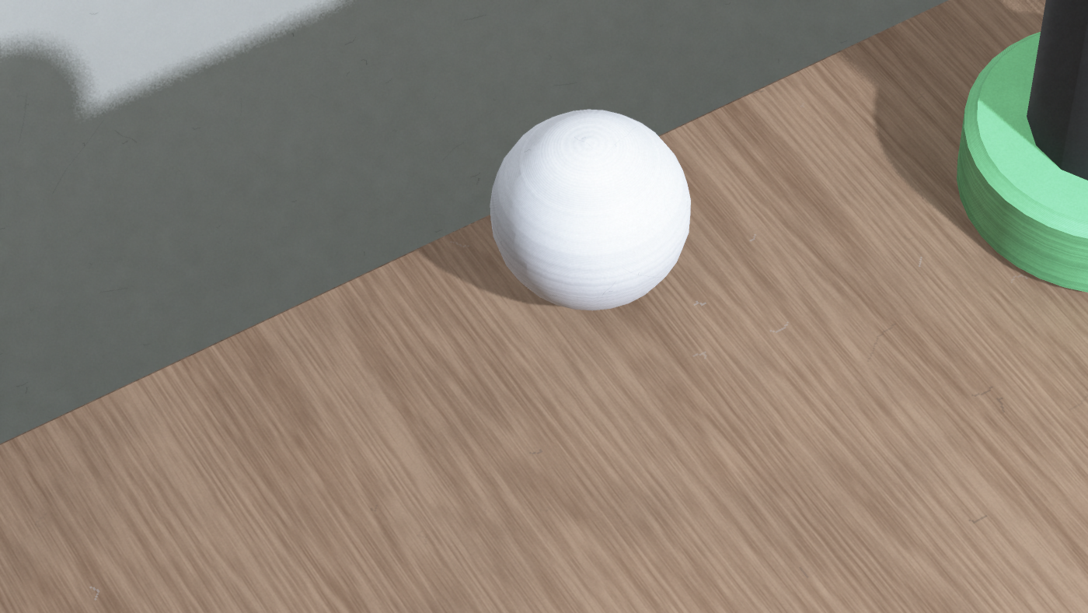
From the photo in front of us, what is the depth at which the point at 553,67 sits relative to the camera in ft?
5.063

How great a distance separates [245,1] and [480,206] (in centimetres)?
25.2

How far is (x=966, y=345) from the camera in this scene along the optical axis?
3.209 ft

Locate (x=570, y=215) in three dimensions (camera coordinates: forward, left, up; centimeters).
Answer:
(94.1, -0.9, 2.9)

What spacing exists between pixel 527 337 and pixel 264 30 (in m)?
0.462

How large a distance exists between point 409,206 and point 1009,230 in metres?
0.618

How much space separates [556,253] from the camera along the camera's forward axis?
0.946 metres

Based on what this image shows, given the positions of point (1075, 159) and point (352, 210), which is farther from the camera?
point (352, 210)

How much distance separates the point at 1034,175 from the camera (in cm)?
97.8

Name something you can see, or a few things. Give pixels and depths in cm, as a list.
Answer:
- ball (590, 210): 94.0 cm

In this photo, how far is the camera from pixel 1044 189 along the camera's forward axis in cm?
97.4

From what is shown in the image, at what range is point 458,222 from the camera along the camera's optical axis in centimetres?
159.2

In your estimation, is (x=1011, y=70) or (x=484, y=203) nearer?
(x=1011, y=70)

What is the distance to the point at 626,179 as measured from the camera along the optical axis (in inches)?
37.15

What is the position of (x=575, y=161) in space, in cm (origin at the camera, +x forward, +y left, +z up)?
(94.4, -1.0, 4.7)

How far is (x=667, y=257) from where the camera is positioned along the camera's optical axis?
3.146 ft

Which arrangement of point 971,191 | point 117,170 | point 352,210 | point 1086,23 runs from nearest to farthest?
point 1086,23 → point 971,191 → point 117,170 → point 352,210

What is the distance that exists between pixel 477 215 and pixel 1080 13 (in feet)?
2.307
